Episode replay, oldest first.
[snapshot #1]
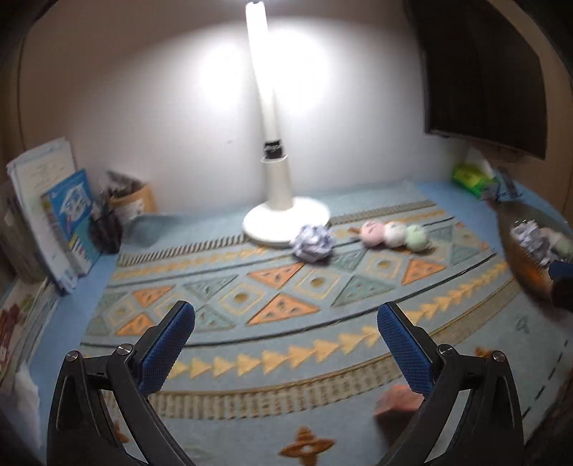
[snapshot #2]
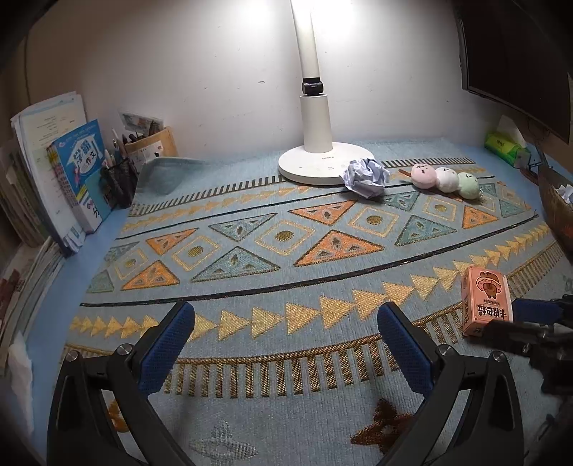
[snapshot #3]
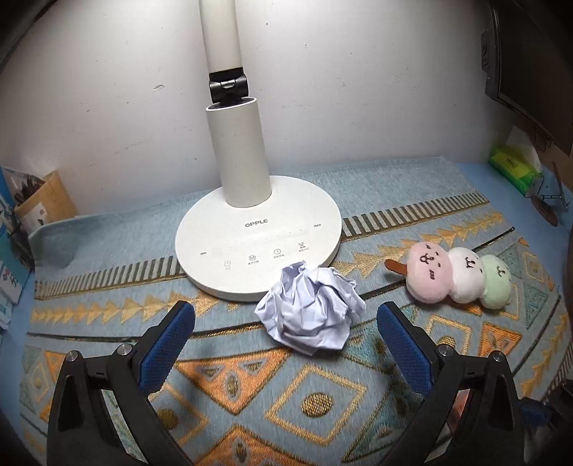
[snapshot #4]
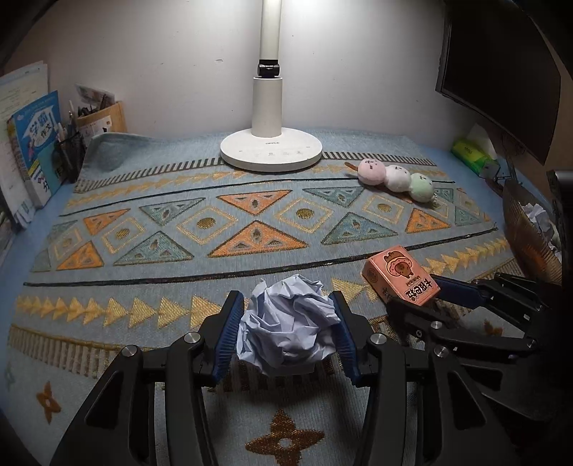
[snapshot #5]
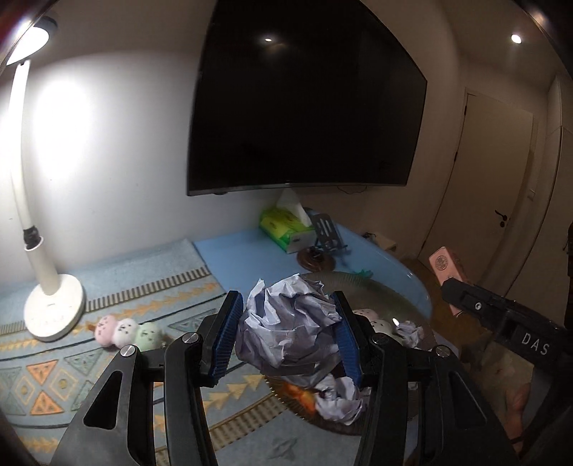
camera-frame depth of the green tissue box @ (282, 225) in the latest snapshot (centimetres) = 52.8
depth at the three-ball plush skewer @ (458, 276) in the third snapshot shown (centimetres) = 12.5
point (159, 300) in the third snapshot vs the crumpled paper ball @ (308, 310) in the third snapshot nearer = crumpled paper ball @ (308, 310) in the third snapshot
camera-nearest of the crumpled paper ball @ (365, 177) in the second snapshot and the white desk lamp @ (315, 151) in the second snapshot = crumpled paper ball
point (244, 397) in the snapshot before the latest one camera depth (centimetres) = 10.5
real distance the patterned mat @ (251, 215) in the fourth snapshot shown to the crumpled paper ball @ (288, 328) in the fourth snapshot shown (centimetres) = 14.5
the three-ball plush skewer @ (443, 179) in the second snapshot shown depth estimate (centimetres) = 23.3
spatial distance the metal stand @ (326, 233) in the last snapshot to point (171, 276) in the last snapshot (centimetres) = 33.4
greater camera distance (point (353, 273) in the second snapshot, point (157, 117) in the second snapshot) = point (157, 117) in the second snapshot
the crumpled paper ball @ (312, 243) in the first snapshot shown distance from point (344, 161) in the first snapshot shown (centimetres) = 26.0
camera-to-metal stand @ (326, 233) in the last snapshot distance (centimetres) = 47.8
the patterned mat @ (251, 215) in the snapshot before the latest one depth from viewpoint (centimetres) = 21.8
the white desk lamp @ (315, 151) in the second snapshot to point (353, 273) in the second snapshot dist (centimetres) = 24.9
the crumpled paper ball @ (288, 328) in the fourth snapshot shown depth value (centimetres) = 9.3
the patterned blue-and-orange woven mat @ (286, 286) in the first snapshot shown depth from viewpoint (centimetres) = 27.9
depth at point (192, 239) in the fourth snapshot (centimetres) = 19.2
